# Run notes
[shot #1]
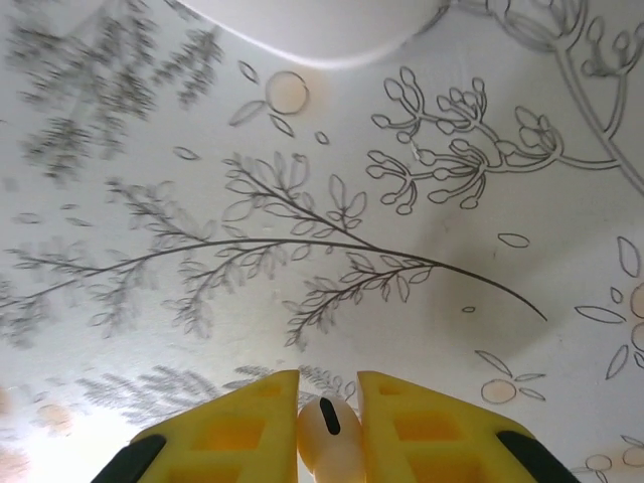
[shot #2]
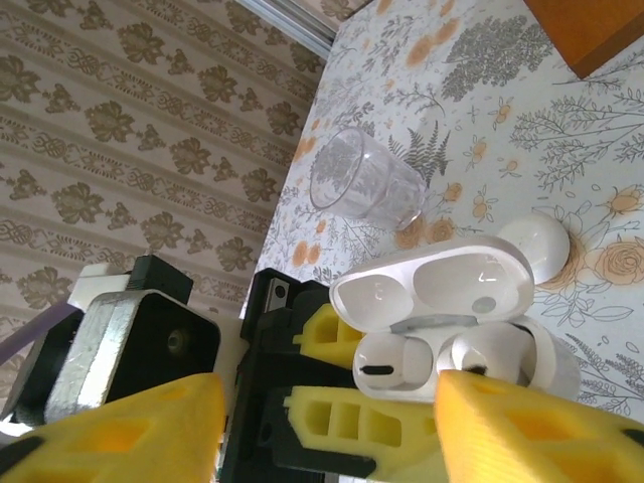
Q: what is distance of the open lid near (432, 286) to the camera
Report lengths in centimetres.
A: 10.3
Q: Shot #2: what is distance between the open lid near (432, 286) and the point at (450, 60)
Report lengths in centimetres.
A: 39.4
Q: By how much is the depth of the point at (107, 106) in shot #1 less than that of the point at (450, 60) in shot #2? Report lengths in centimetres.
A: 33.1
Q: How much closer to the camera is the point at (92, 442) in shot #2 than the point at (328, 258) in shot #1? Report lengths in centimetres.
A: 2.7
